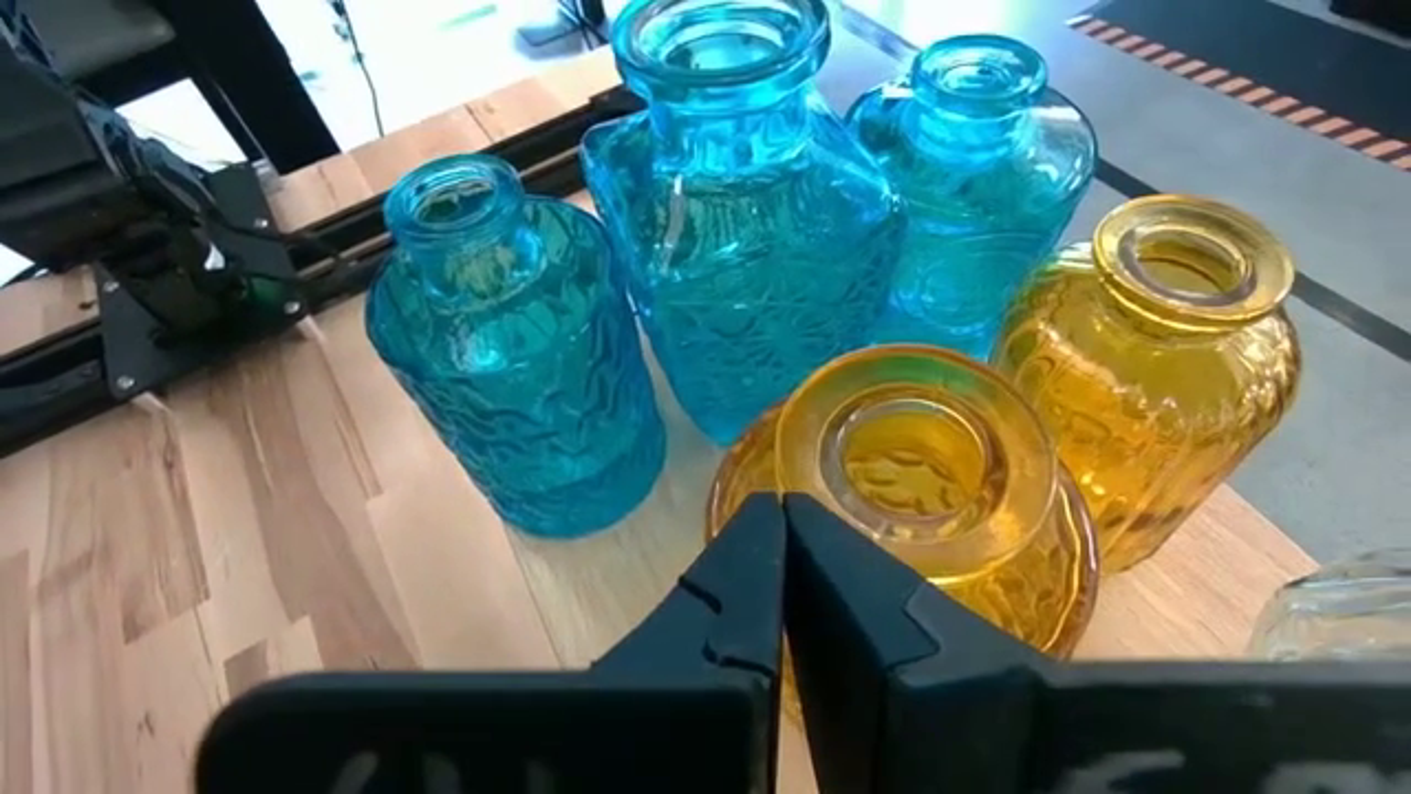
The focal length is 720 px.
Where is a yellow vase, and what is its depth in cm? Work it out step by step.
Location: (1149, 342)
Opposite edges: (1048, 263), (1242, 456)
Size in pixels = sqrt((1242 - 1048)^2 + (456 - 263)^2) = 274 px
Physical size ≈ 5.7 cm
Depth = focal length * physical size / size in pixels = 720 * 5.7 / 274 = 15.0 cm
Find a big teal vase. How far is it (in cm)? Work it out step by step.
Location: (741, 190)
Opposite edges: (616, 246), (864, 152)
Size in pixels = sqrt((864 - 616)^2 + (246 - 152)^2) = 265 px
Physical size ≈ 6.2 cm
Depth = focal length * physical size / size in pixels = 720 * 6.2 / 265 = 16.8 cm
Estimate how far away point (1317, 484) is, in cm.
124.9
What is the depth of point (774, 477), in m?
0.12
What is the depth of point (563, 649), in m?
0.20
